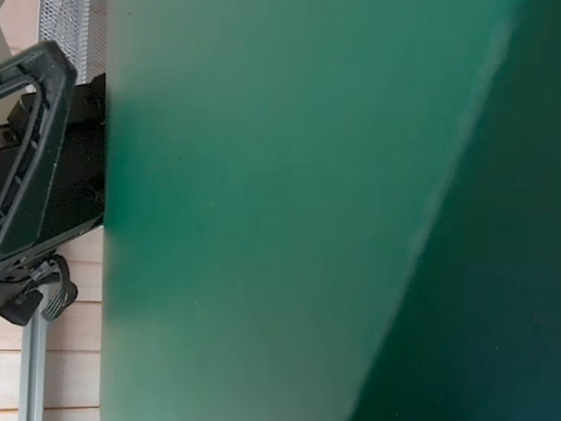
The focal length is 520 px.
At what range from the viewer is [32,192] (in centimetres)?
21.3

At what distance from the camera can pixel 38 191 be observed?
216 millimetres

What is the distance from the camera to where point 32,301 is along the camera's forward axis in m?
0.326

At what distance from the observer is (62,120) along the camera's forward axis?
208 mm

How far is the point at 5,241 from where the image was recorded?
0.705ft
